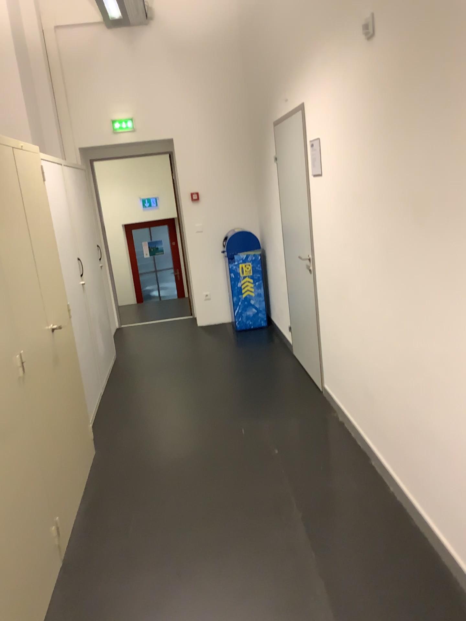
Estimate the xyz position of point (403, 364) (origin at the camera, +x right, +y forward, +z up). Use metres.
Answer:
(0.74, 2.24, -0.26)

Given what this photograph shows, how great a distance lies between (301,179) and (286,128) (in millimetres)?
489

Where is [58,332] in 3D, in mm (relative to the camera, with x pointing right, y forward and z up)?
(-934, 2773, -154)

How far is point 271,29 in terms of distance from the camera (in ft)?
12.8

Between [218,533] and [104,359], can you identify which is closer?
[218,533]

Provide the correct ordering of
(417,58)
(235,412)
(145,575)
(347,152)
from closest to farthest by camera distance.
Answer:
1. (417,58)
2. (145,575)
3. (347,152)
4. (235,412)

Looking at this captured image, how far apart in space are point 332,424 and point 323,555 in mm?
1224

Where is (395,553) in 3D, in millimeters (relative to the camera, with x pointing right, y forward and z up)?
(693, 2182, -1057)

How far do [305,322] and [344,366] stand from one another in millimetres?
835

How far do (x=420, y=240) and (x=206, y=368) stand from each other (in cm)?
298

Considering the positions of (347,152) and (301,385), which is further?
(301,385)

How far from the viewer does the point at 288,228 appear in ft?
14.2

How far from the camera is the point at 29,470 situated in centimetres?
210

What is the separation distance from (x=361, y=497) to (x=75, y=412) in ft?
5.38

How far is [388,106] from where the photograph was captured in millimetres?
2041

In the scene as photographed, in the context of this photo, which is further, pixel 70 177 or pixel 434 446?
pixel 70 177

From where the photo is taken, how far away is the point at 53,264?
2.81 m

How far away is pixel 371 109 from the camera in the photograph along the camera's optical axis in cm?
222

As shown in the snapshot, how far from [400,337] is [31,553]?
1747 mm

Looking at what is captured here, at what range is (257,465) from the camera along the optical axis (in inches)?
117

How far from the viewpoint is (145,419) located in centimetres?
369

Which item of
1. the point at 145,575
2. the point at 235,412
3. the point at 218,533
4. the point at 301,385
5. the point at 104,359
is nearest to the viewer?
the point at 145,575

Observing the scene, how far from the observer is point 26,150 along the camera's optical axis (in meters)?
2.45
